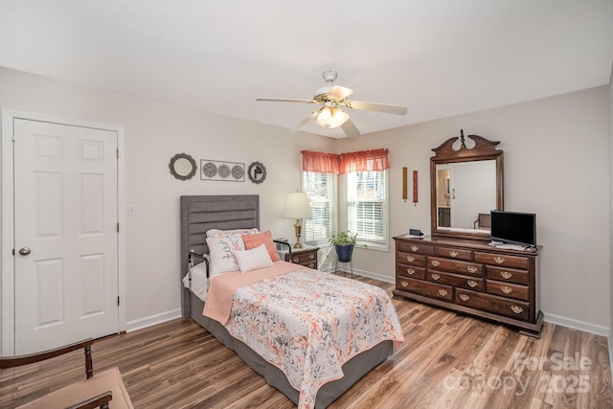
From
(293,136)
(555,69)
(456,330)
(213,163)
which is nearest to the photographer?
(555,69)

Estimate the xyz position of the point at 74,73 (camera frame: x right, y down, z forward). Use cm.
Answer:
(-209, -118, 261)

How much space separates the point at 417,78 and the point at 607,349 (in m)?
3.09

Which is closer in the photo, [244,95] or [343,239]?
[244,95]

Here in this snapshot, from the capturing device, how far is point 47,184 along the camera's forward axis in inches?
106

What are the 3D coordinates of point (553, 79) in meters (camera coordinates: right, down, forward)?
(2.38, -1.21, 2.79)

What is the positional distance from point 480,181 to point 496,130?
656 millimetres

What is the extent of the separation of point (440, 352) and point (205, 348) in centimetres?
223

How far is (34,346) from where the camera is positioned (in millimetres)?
2650

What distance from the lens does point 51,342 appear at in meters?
2.74

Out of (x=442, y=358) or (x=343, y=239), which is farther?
(x=343, y=239)

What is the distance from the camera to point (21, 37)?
2041 millimetres

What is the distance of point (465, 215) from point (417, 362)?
218 cm

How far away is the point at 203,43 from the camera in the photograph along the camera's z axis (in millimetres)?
2104

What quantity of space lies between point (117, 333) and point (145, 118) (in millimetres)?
2364

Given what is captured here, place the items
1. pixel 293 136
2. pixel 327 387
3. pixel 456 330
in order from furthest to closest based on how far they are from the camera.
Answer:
pixel 293 136 → pixel 456 330 → pixel 327 387

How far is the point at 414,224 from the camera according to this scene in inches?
178

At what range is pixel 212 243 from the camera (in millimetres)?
3275

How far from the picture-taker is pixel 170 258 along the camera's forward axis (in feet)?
11.4

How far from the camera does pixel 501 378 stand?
230 cm

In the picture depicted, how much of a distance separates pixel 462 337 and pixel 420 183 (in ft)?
7.34

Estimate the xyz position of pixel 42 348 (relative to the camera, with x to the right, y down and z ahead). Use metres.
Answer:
(-2.45, 1.33, 2.69)

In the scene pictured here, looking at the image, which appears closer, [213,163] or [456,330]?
[456,330]
